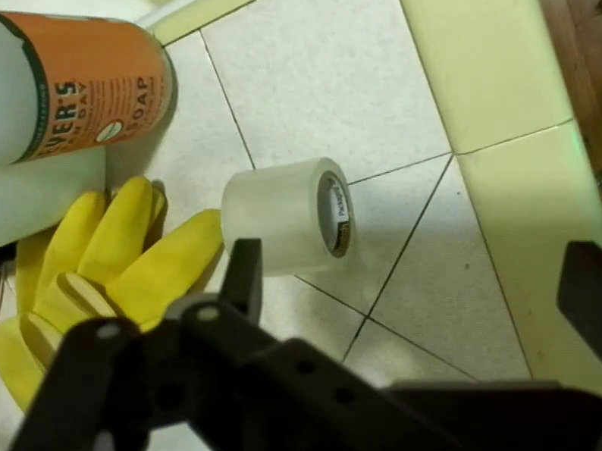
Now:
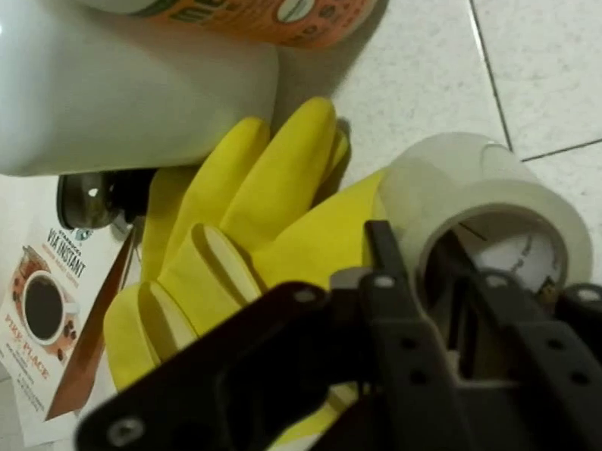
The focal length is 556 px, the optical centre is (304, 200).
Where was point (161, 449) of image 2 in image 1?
on the gripper
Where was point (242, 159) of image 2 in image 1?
[87, 222]
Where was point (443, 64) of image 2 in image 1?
[218, 146]
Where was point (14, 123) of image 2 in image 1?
out of view
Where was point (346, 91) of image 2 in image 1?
[157, 161]
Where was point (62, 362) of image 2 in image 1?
out of view
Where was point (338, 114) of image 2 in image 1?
[153, 178]
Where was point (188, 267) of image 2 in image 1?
[57, 301]
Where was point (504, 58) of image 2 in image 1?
[254, 144]
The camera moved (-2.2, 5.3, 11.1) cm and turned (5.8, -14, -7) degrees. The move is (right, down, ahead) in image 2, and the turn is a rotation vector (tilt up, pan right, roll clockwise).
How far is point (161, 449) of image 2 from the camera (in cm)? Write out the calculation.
Match in image 1: it moves with the camera, so can't triangulate
Depth: about 8.2 cm
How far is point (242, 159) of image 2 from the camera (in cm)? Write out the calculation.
Match in image 1: (87, 222)
Lens distortion: small
With the camera's turn undone = (87, 222) rotated by (-5.8, 14, 7) degrees = (227, 259)
Shift in y = 259 - 159 = 100 px
Pixels from centre = 259 - 200 = 59 px
Depth = (focal length * move down - pixels from centre * move ahead) / shift = (556 * 5.3 - 59 * 11.1) / 100 = (2946.8 - 654.9) / 100 = 2291.9 / 100 = 22.9 cm
